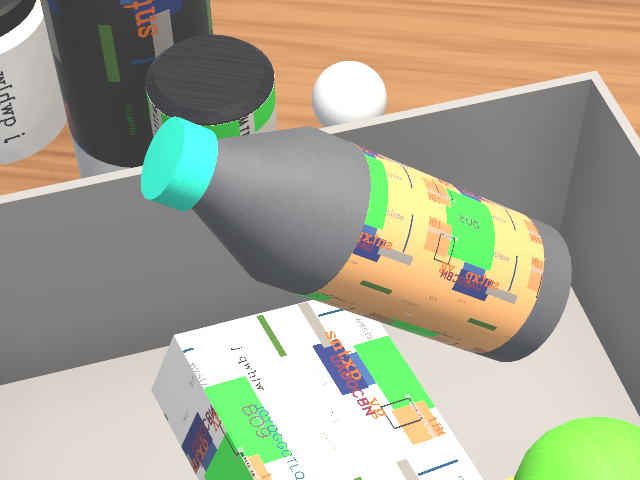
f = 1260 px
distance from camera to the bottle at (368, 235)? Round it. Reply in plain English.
About 0.44 m from the camera.
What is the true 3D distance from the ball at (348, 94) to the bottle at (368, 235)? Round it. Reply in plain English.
approx 0.22 m
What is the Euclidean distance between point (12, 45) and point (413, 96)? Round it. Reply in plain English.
Best guess: 0.22 m.
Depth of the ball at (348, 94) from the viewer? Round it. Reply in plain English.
Estimated at 0.65 m.
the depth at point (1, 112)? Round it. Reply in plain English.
Somewhere near 0.63 m.
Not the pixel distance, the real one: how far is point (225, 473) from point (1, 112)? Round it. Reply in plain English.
roughly 0.27 m
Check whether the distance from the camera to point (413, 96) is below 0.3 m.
nope
